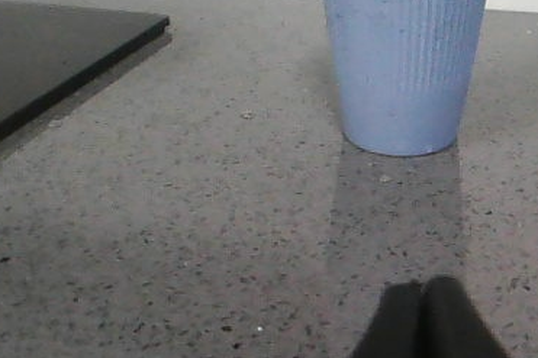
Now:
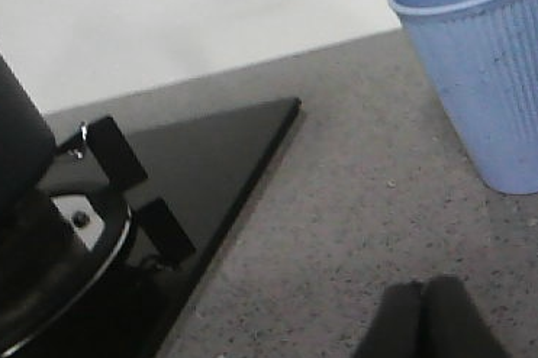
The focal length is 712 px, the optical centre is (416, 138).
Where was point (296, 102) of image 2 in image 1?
[164, 21]
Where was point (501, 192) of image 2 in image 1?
[360, 147]
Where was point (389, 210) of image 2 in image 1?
[235, 136]
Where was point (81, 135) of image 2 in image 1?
out of view
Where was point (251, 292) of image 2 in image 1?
[49, 169]
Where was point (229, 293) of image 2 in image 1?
[22, 165]
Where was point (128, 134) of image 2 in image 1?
out of view
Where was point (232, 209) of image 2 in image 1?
[56, 91]
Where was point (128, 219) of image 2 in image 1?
out of view
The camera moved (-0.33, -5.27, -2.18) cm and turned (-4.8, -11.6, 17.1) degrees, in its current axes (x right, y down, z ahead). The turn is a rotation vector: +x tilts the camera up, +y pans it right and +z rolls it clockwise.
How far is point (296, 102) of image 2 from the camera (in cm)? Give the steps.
Same point in image 1: (164, 21)
Lens distortion: small
With the camera's turn undone = (164, 21) rotated by (4.8, 11.6, -17.1) degrees = (283, 23)
Shift in y = 23 - 102 = -79 px
Pixels from centre = 23 - 138 = -115 px
Depth = (focal length · move down - pixels from centre · move ahead) / shift = (712 · (-5.27) - (-115) · (-2.18)) / (-79) = (-3752.24 - 250.7) / (-79) = -4002.94 / (-79) = 50.7 cm
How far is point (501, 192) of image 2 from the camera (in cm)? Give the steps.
Same point in image 1: (360, 147)
Lens distortion: small
With the camera's turn undone = (360, 147) rotated by (4.8, 11.6, -17.1) degrees = (499, 83)
Shift in y = 83 - 192 = -109 px
Pixels from centre = 83 - 138 = -55 px
Depth = (focal length · move down - pixels from centre · move ahead) / shift = (712 · (-5.27) - (-55) · (-2.18)) / (-109) = (-3752.24 - 119.9) / (-109) = -3872.14 / (-109) = 35.5 cm
